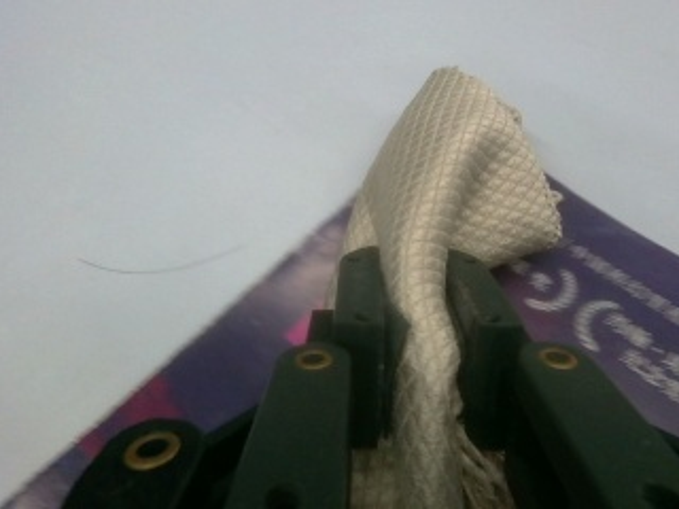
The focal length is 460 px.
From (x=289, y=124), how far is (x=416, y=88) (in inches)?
1.84

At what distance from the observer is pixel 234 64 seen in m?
0.182

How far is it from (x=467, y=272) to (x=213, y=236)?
8.7cm

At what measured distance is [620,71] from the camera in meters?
0.153

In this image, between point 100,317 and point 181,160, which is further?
point 181,160

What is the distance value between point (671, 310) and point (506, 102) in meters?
0.084

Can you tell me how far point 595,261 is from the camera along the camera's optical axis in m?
0.113

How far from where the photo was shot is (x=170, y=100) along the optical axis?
17.7 cm

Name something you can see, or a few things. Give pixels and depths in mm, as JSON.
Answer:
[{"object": "beige woven cloth", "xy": [450, 172], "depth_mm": 89}, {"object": "purple cover", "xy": [660, 342], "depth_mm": 102}]

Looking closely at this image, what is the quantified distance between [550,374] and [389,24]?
161 mm

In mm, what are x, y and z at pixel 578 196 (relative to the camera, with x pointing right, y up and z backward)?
(65, 16, -121)

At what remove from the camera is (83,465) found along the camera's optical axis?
108 mm

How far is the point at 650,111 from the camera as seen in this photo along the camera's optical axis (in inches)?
5.64

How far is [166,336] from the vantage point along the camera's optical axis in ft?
0.430

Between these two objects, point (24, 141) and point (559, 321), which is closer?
point (559, 321)

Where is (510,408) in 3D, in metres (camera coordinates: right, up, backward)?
(0.026, -0.024, -0.070)

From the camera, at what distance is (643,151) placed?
0.449 feet

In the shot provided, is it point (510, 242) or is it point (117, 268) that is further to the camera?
point (117, 268)
